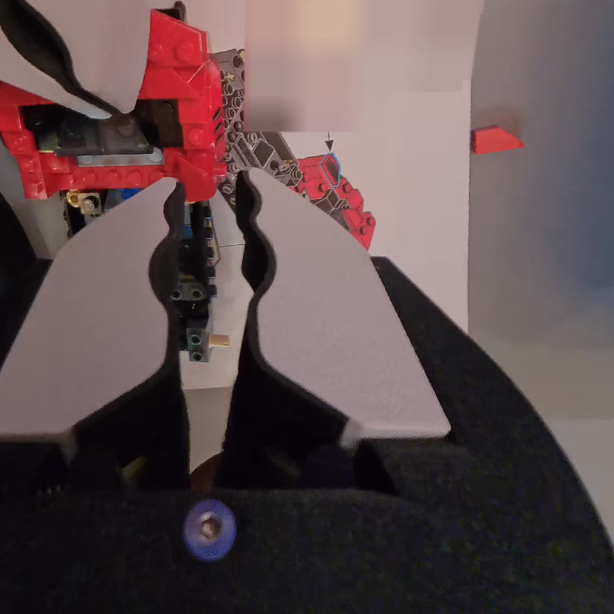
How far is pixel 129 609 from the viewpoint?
48 mm

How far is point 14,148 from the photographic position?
12.0 cm

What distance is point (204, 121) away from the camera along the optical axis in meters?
0.119

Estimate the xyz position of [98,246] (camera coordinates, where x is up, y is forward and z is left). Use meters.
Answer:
(0.013, 0.090, 0.045)

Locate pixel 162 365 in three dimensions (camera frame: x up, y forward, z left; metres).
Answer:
(-0.009, 0.072, 0.023)

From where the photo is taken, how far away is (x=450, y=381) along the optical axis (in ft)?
0.260

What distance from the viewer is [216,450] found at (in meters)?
0.240

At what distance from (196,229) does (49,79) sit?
0.080 m

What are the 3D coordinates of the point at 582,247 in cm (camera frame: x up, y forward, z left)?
(2.4, 18.4, -9.5)

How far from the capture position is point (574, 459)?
0.801ft

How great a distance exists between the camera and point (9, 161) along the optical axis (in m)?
0.150

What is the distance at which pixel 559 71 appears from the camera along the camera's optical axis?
0.148 metres

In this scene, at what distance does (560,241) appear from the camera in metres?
0.182
